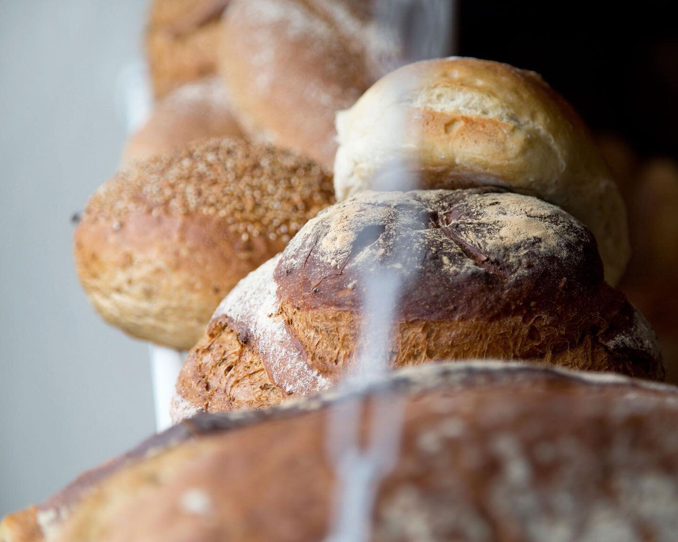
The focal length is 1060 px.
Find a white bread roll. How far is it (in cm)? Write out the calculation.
Location: (483, 143)
Endpoints: (354, 104), (617, 187)
Apparent size = sqrt((617 - 354)^2 + (187 - 104)^2) = 276 px
Actual size: about 14.1 cm
Distance from the camera = focal length * actual size / apparent size = 1060 * 14.1 / 276 = 54.2 cm
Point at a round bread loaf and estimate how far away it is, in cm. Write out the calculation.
Location: (440, 299)
Endpoints: (206, 330), (600, 272)
Apparent size = sqrt((600 - 206)^2 + (330 - 272)^2) = 398 px
Actual size: about 18.4 cm
Distance from the camera = focal length * actual size / apparent size = 1060 * 18.4 / 398 = 49.0 cm
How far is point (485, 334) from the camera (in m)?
0.472
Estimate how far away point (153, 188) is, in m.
0.684
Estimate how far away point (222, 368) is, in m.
0.528
